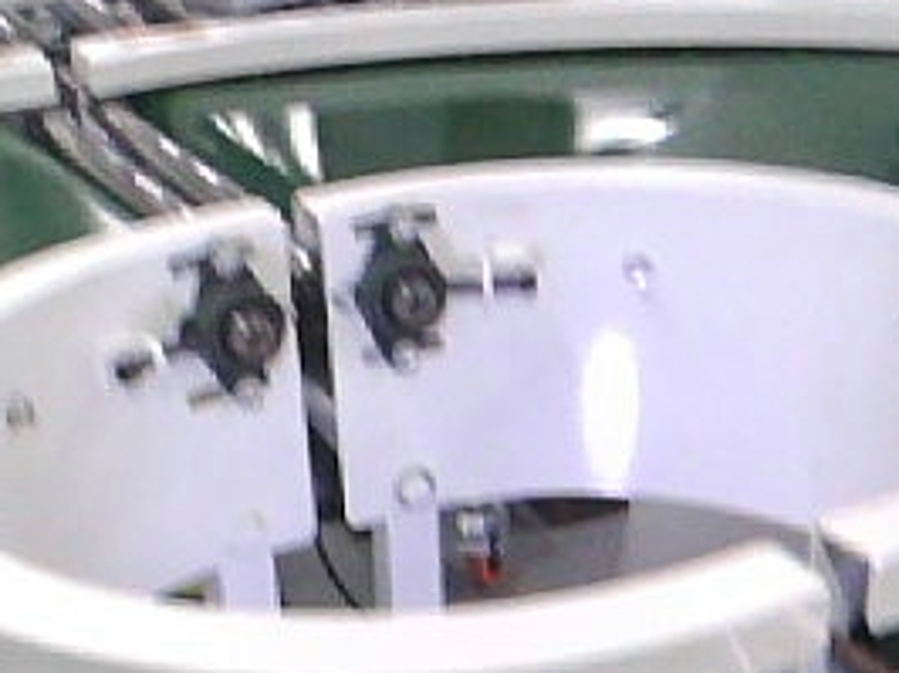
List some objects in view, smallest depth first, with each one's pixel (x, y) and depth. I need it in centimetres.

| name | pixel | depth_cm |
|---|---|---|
| black knob | [231, 322] | 101.7 |
| black knob | [400, 292] | 106.9 |
| metal rail | [150, 170] | 129.3 |

